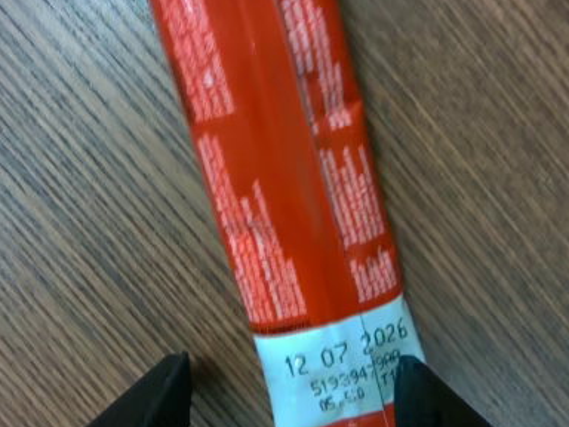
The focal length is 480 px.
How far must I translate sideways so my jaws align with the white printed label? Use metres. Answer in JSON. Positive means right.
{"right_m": 0.008}
